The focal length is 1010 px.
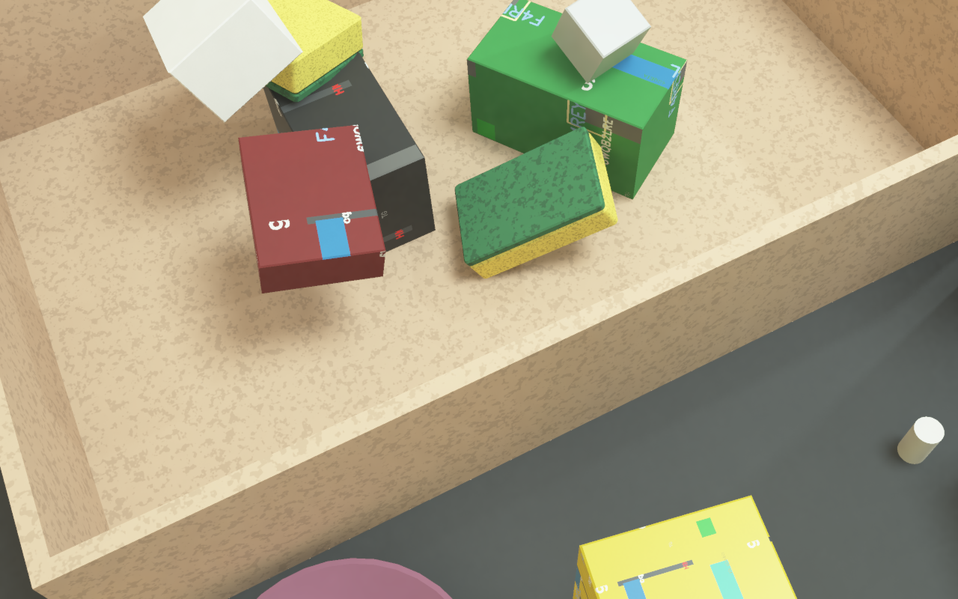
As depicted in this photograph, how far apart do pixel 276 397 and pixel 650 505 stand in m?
0.233

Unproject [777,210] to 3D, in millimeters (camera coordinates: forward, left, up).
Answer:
(671, -198, 59)

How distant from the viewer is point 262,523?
503mm

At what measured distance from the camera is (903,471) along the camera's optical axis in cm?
57.8

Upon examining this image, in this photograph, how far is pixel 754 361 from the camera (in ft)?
2.029

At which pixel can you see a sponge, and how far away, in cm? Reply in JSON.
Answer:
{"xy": [534, 204], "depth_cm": 62.5}

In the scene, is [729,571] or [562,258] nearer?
[729,571]

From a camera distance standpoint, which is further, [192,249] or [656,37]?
[656,37]

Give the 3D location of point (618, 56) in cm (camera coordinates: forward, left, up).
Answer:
(62.7, -8.7, 15.1)

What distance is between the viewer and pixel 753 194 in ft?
2.228

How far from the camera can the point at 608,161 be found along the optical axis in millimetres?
662

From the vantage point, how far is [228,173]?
2.329 ft

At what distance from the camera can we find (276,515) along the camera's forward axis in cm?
50.3

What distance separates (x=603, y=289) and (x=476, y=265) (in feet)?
0.273

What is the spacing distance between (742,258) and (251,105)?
15.51 inches

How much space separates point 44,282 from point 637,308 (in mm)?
402

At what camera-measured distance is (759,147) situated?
699 millimetres

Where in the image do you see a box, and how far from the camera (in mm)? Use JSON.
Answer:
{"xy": [311, 208], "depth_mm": 555}
